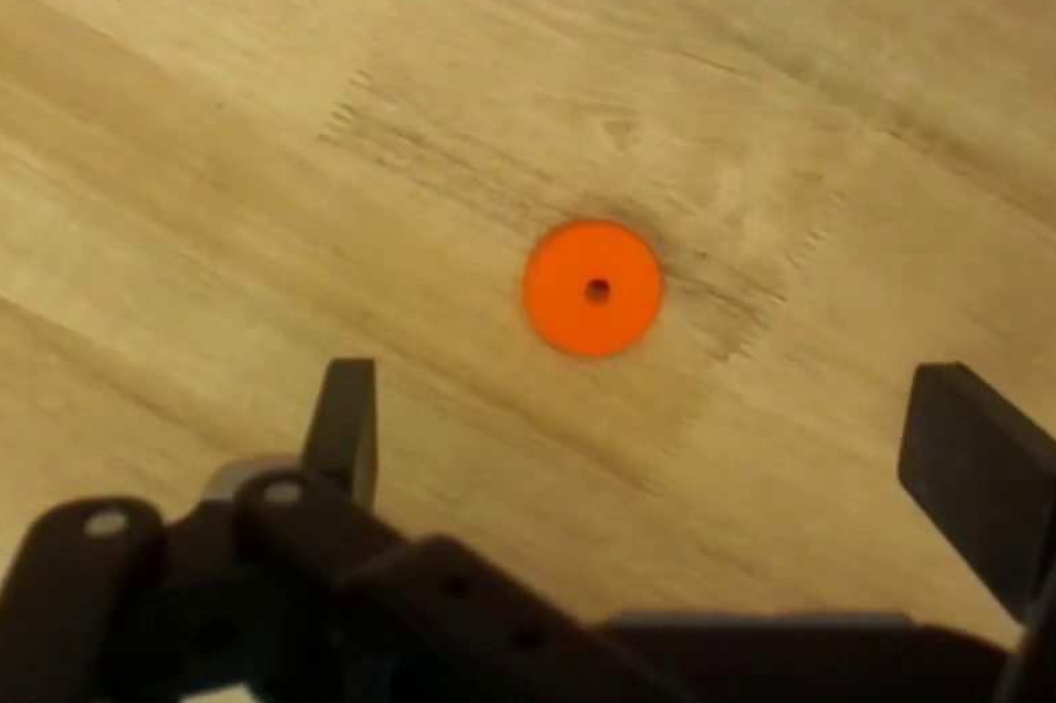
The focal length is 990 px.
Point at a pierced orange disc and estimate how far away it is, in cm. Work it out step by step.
Pixel: (594, 279)
Edges: (523, 288), (662, 288)
Size in the image = 662 - 523 = 139 px
Physical size ≈ 3.7 cm
Depth = focal length × physical size / size in the image = 990 × 3.7 / 139 = 26.4 cm
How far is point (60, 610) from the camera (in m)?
0.094
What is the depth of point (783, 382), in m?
0.284
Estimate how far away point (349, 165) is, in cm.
26.4
